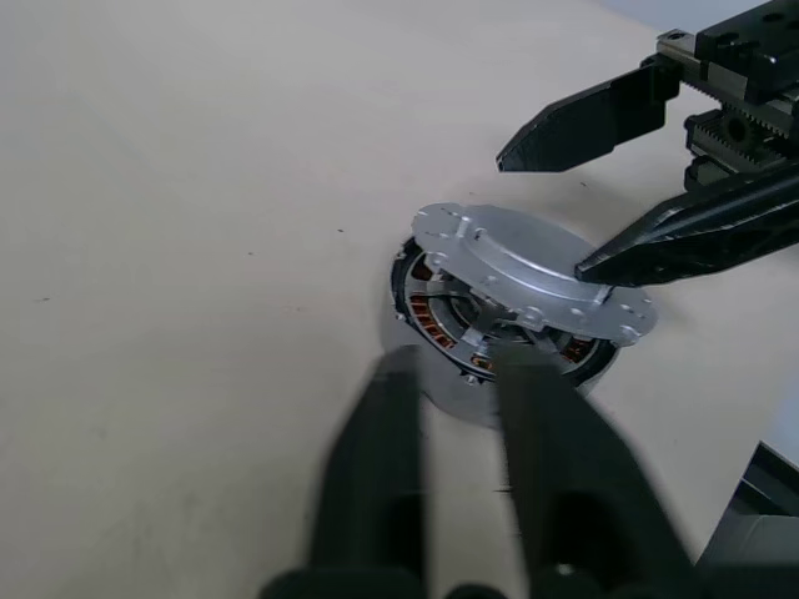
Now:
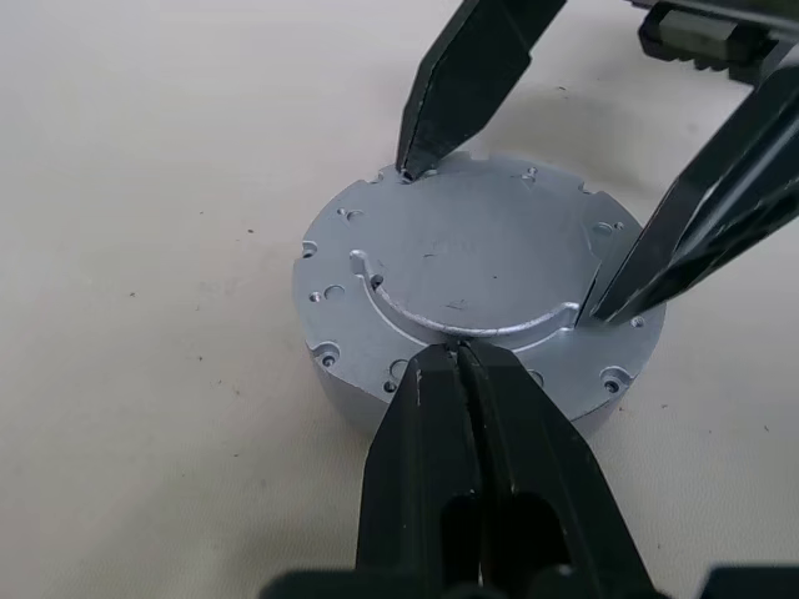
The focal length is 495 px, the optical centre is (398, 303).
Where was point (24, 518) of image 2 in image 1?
[152, 383]
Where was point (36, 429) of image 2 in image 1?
[164, 327]
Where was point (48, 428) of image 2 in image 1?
[172, 328]
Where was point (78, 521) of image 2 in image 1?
[190, 393]
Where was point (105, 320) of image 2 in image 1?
[219, 266]
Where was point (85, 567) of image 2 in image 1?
[194, 423]
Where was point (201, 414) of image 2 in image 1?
[284, 347]
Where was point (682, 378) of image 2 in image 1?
[622, 407]
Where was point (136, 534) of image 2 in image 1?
[231, 412]
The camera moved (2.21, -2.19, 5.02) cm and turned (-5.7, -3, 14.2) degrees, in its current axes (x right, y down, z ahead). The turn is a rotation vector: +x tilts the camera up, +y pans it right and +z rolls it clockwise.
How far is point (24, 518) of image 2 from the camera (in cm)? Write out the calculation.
Same point in image 1: (152, 383)
Lens distortion: small
Without the rotation = (152, 383) rotated by (5.7, 3, -14.2) degrees = (207, 385)
Parallax in x = 207 - 24 = 183 px
Pixels from centre = 207 - 398 = -191 px
Depth = (focal length * move right - pixels from centre * move ahead) / parallax = (495 * 2.21 - (-191) * 5.02) / 183 = (1093.95 - (-958.82)) / 183 = 2052.77 / 183 = 11.2 cm
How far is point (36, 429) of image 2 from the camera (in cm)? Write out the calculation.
Same point in image 1: (164, 327)
Lens distortion: small
Without the rotation = (164, 327) rotated by (5.7, 3, -14.2) degrees = (202, 330)
Parallax in x = 202 - 36 = 166 px
Pixels from centre = 202 - 398 = -196 px
Depth = (focal length * move right - pixels from centre * move ahead) / parallax = (495 * 2.21 - (-196) * 5.02) / 166 = (1093.95 - (-983.92)) / 166 = 2077.87 / 166 = 12.5 cm
